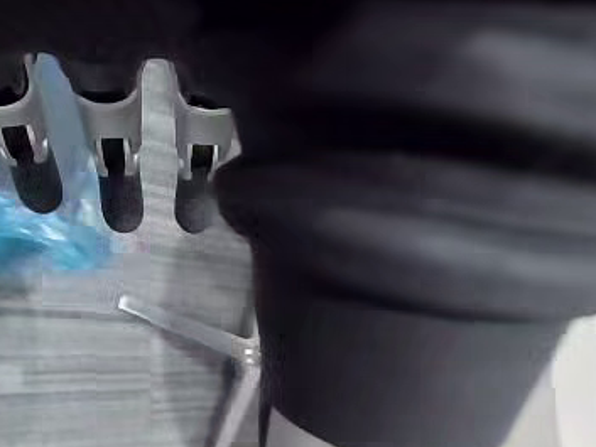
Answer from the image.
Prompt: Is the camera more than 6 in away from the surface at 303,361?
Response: No

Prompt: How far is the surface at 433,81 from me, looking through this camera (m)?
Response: 0.053 m

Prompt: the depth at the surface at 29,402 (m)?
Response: 0.545 m

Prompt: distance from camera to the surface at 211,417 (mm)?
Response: 732 mm

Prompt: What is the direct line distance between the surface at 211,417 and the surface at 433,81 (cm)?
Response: 75.9 cm

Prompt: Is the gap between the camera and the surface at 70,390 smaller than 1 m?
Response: Yes

